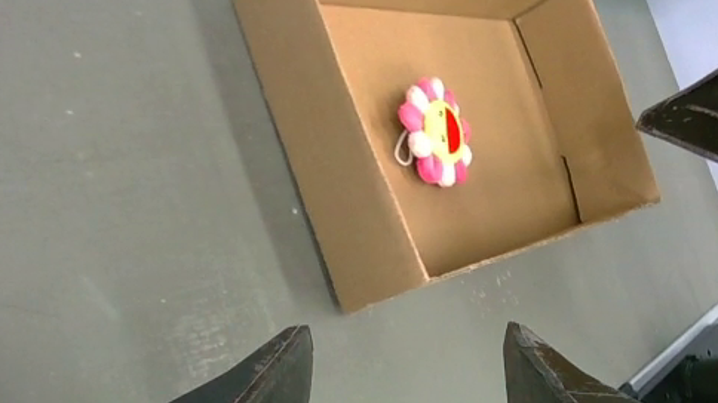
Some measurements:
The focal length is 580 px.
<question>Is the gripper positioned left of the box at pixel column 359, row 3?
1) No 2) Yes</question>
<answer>1</answer>
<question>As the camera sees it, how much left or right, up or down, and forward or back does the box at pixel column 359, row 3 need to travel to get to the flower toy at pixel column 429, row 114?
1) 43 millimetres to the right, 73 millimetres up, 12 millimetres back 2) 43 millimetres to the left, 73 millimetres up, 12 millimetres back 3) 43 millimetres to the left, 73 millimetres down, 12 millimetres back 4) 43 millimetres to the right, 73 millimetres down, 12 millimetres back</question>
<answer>4</answer>
